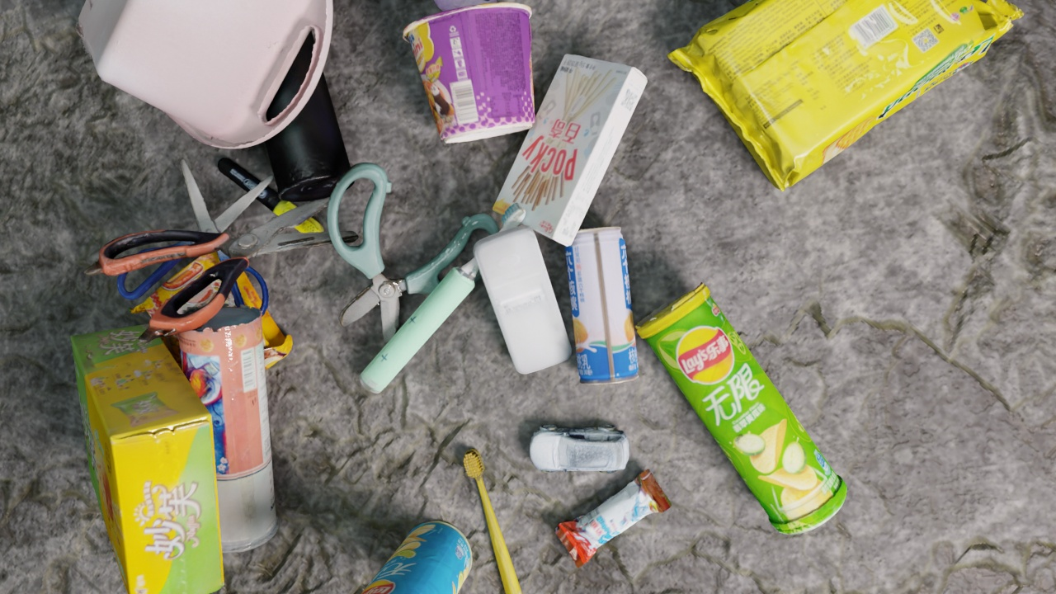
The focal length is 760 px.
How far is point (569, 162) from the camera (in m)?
0.646
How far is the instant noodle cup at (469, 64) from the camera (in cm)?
65.4
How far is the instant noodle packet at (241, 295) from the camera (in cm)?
71.7
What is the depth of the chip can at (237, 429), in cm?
67.3
